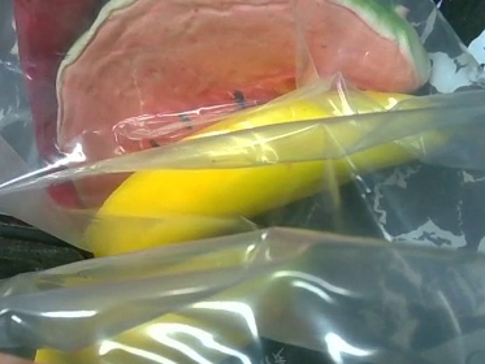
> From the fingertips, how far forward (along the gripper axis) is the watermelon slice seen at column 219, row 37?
5.6 centimeters
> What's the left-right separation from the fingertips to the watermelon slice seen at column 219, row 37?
1.7 centimeters to the right
